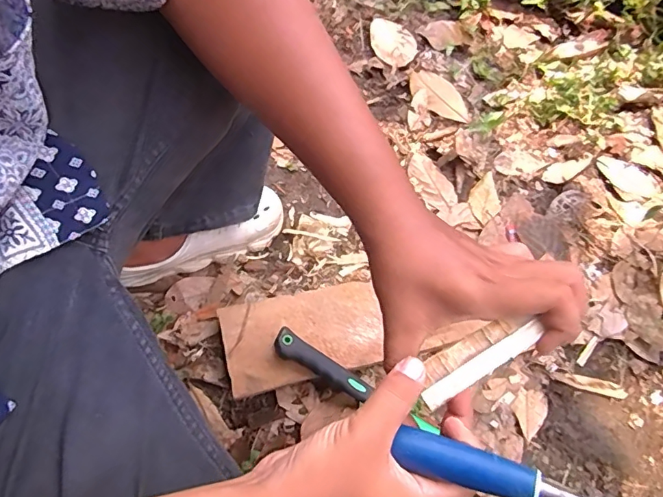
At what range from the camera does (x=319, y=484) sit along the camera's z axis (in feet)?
0.87

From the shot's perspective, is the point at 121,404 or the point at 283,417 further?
the point at 283,417

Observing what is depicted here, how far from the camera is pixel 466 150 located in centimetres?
83.3

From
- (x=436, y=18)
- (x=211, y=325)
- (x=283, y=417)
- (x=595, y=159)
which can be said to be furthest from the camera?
(x=436, y=18)

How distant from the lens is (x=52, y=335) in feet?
1.05

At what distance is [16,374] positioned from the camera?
30.0 centimetres

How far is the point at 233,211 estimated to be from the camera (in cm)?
58.9

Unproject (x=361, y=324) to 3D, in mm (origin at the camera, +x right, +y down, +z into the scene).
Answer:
(39, 97, 620)

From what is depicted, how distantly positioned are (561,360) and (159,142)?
22.04 inches

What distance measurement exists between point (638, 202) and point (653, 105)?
0.21m

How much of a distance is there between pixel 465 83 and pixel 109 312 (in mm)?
778

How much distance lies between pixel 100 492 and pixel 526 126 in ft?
2.71

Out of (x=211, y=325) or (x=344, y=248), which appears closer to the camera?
(x=211, y=325)

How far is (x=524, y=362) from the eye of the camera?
648 millimetres

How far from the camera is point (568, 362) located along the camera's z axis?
25.33 inches

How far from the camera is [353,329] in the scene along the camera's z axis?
614 millimetres

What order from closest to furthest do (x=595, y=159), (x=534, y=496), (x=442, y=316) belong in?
(x=534, y=496) → (x=442, y=316) → (x=595, y=159)

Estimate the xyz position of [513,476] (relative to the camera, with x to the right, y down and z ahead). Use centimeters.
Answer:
(10.2, 12.8, 27.0)

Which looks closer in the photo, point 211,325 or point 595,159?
point 211,325

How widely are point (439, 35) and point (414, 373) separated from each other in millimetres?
824

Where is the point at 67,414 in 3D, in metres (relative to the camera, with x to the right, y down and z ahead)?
(-0.170, 0.107, 0.309)

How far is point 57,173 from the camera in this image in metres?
0.33

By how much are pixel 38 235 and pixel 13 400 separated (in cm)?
10.4
